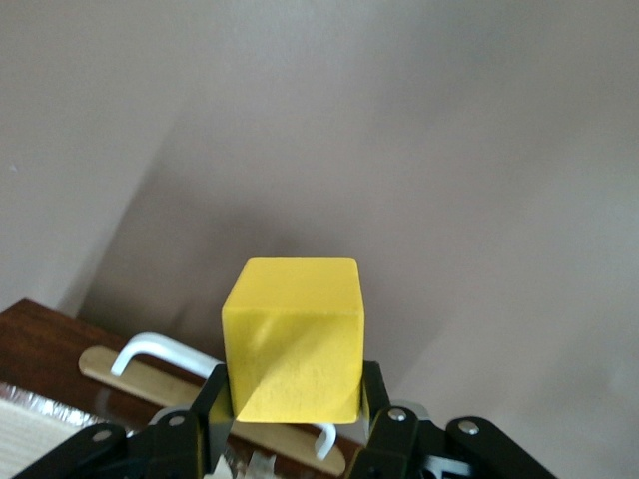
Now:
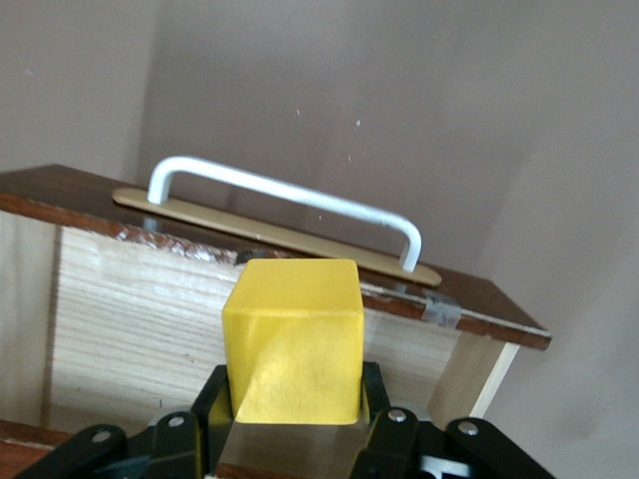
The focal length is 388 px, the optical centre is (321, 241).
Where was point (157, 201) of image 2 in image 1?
[117, 373]
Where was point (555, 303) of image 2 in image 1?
hidden
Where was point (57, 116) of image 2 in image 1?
[30, 210]
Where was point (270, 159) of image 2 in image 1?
[225, 291]
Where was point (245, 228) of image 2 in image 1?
hidden
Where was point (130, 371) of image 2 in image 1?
out of view
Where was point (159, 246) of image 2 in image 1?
hidden
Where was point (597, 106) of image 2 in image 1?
[497, 309]
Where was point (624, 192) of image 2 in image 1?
[505, 374]
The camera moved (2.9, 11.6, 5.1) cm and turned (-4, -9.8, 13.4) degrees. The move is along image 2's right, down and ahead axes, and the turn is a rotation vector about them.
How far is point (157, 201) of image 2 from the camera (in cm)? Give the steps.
Match in image 1: (117, 373)
Lens distortion: small
Corrected for the turn = (117, 373) rotated by (4, 9.8, -13.4) degrees = (228, 369)
Disparity in y = 369 - 201 = 168 px
Pixels from centre = 369 - 241 = 128 px
Depth = (focal length * move down - pixels from centre * move ahead) / disparity = (388 * 11.6 - 128 * 5.1) / 168 = (4500.8 - 652.8) / 168 = 3848 / 168 = 22.9 cm
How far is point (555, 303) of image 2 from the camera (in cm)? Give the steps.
Match in image 1: hidden, so can't triangulate
Depth by eye ~ 42.5 cm
